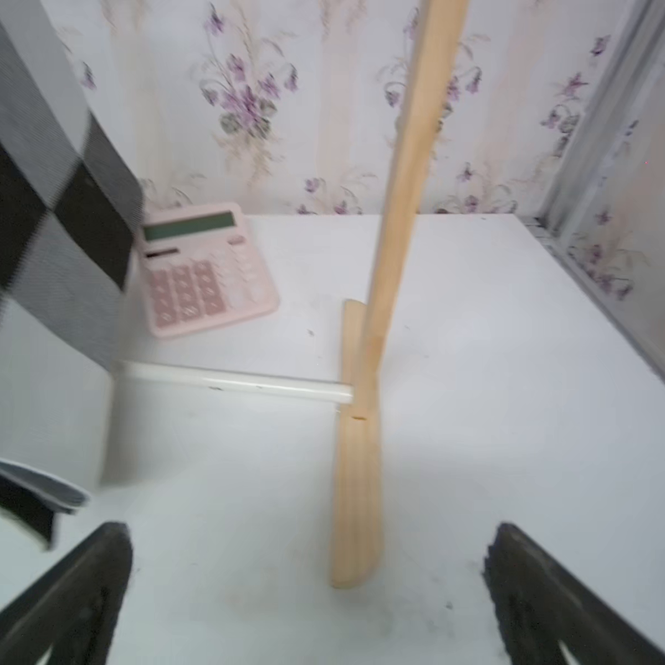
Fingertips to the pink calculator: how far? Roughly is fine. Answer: About 30 centimeters.
